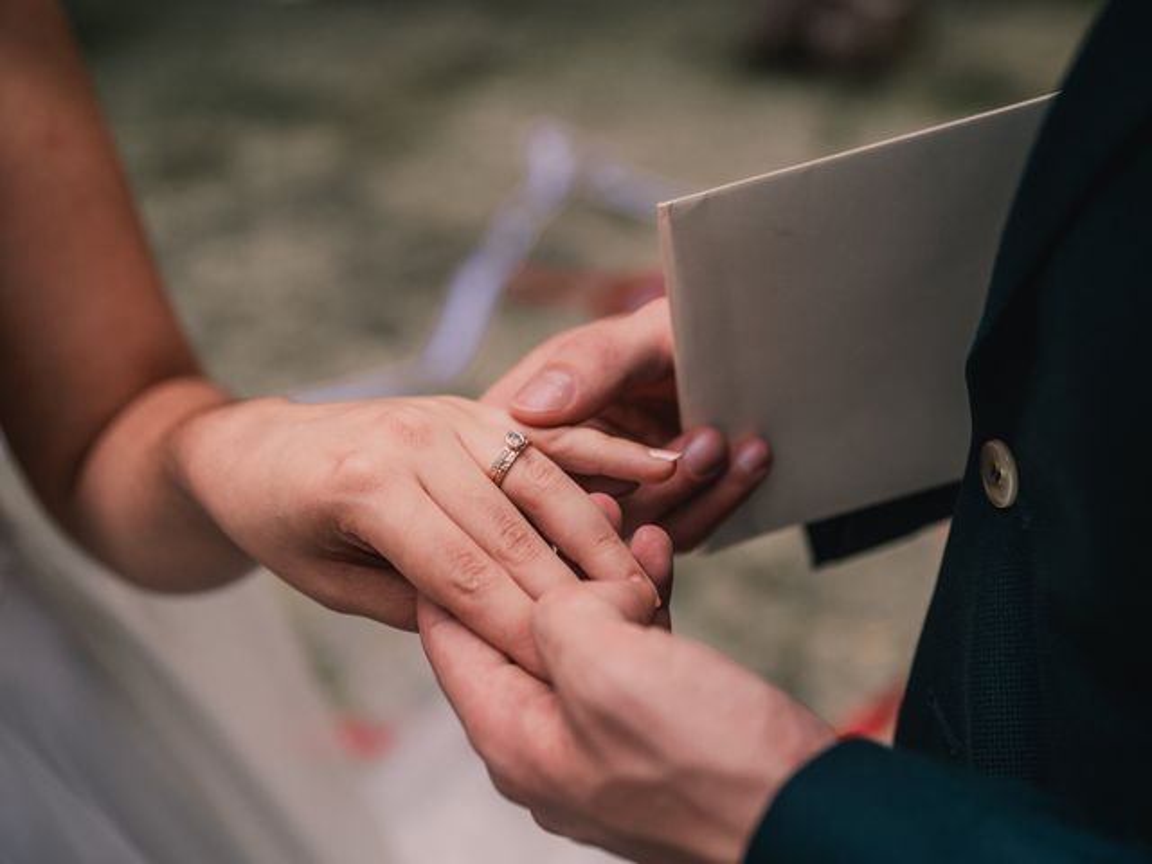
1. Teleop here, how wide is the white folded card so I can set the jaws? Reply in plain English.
About 6.5 inches.
